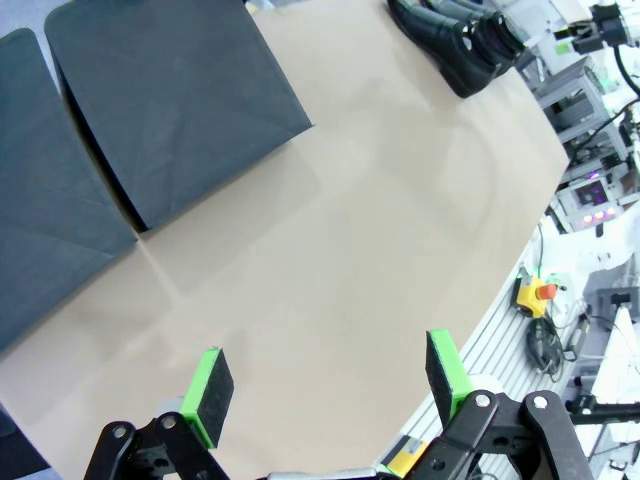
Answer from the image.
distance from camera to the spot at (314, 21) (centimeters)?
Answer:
52.0
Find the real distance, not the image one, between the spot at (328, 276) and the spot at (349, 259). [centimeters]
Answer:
3.8
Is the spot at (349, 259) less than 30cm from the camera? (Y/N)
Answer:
N
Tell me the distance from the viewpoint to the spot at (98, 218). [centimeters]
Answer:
27.1
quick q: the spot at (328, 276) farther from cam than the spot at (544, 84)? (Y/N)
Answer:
N
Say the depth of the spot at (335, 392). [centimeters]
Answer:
40.6
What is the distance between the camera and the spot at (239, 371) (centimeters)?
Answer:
36.5
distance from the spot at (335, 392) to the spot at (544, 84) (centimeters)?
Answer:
301.5
